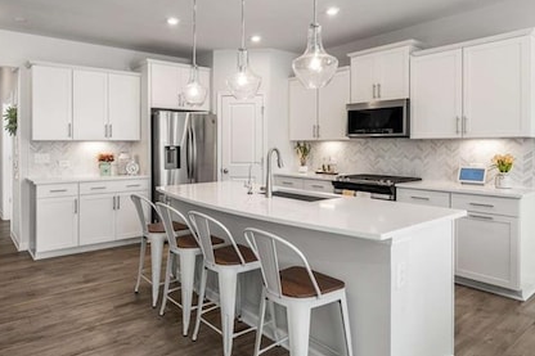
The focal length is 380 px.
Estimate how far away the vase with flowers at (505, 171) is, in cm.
362.0
